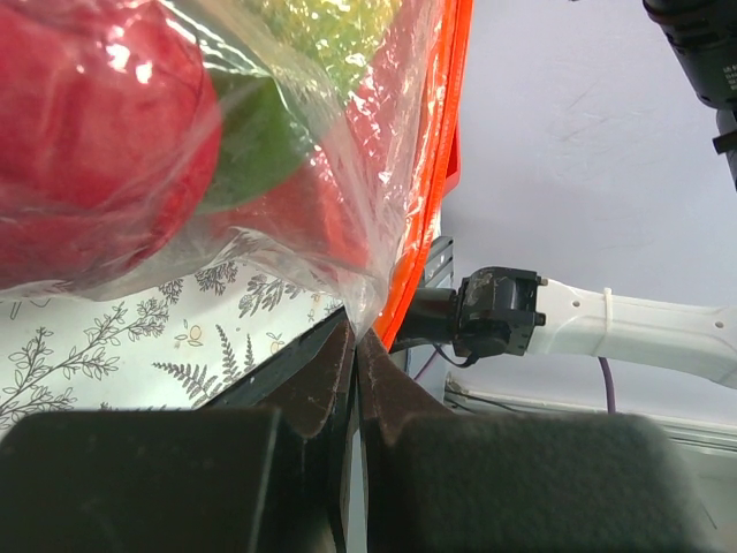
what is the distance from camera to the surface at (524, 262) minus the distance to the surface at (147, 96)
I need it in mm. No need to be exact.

About 664 mm.

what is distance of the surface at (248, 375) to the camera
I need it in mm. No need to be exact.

About 263 mm.

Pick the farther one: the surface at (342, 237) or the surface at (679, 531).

The surface at (342, 237).

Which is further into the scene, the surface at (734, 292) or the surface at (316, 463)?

The surface at (734, 292).

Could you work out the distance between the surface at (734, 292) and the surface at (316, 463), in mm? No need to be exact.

About 811 mm.

